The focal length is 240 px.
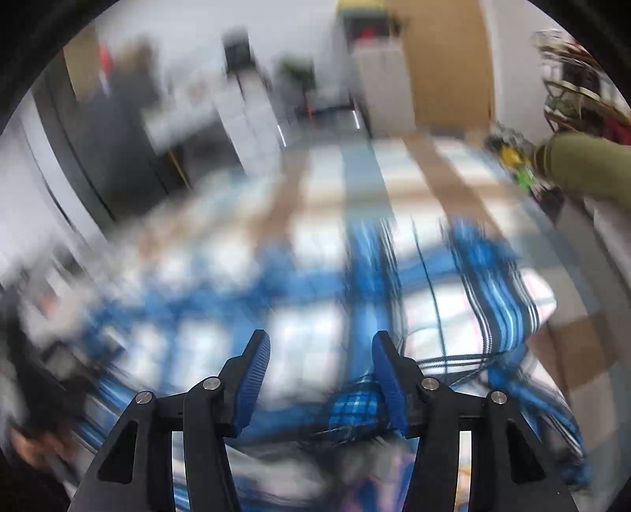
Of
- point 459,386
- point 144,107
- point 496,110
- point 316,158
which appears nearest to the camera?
point 459,386

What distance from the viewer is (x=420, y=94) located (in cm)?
141.2

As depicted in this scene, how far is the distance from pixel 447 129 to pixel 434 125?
4.36 inches

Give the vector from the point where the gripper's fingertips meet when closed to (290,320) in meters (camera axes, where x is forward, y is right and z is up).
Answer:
(0.079, -0.028, -0.006)

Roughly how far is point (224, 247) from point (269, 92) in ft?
4.347

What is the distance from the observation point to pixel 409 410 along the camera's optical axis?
6.3 cm

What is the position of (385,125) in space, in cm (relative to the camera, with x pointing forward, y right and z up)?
(117.7, 36.2, 84.3)

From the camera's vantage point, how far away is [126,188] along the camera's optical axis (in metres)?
1.364

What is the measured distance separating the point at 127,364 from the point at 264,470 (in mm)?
203

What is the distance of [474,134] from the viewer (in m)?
1.475

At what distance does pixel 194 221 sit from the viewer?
38.2cm

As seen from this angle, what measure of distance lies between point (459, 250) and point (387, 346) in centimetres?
17.5

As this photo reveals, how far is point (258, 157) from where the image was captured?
4.480 ft

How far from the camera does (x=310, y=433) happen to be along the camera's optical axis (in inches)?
5.38

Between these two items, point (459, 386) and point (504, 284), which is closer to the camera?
point (459, 386)

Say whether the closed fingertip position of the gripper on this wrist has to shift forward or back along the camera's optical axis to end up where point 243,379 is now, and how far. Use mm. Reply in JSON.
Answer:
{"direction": "back", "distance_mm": 53}

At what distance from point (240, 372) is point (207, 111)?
1.563 metres

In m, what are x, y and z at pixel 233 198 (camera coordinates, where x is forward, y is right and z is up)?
(0.403, -0.159, 0.132)

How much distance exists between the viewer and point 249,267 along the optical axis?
269mm

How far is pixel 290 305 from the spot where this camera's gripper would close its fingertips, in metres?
0.095

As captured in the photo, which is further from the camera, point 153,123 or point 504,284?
point 153,123

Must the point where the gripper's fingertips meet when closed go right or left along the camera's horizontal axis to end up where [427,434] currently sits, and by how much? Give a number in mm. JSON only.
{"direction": "right", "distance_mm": 28}

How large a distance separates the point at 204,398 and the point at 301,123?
4.133 ft

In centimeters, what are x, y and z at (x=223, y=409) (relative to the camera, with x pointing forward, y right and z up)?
(6.3, -3.1, -4.3)

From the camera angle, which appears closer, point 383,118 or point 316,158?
point 316,158

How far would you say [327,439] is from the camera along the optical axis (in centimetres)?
13.2

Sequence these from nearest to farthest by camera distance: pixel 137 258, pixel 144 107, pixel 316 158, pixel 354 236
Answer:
pixel 354 236 < pixel 137 258 < pixel 316 158 < pixel 144 107
